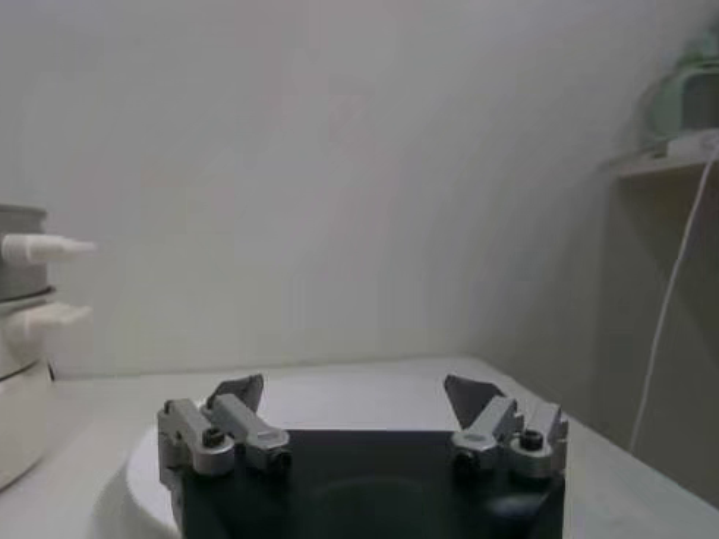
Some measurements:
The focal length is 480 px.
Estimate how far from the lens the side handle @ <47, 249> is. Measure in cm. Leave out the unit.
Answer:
36.1
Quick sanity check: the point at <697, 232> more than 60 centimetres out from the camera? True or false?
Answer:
True
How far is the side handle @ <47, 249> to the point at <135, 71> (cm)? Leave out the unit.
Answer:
38.0
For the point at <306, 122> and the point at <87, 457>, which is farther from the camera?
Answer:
point at <306, 122>
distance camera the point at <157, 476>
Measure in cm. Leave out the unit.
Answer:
34.1
